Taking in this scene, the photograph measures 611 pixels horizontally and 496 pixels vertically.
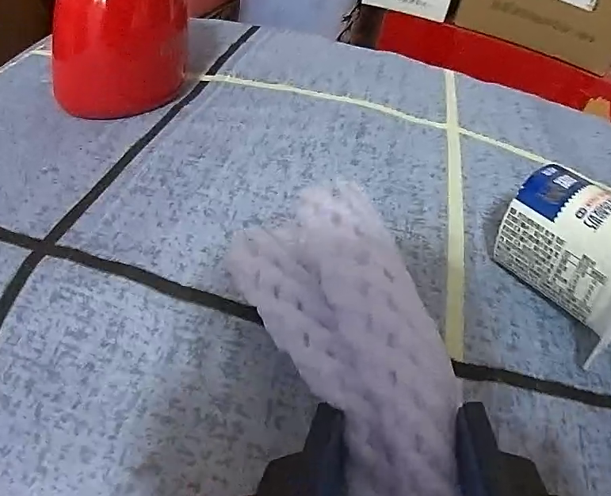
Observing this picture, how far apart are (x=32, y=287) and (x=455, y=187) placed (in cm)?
19.2

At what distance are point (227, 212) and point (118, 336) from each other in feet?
0.231

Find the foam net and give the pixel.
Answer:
(366, 338)

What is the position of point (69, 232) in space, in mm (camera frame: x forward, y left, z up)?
(179, 95, 8)

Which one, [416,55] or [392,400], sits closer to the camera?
[392,400]

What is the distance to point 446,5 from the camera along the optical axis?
59.3 cm

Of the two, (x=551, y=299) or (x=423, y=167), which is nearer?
(x=551, y=299)

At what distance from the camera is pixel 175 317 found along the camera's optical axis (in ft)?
0.511

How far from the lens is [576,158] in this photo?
0.928 feet

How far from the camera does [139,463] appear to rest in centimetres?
11.8

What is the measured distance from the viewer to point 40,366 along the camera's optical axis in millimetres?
135

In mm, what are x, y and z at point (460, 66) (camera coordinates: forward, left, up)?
(641, -212, 266)

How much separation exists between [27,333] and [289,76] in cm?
22.3

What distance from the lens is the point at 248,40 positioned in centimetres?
33.7

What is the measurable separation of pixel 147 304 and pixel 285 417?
2.39 inches

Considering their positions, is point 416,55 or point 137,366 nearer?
point 137,366

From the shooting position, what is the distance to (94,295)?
0.157 m

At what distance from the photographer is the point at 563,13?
0.553 meters
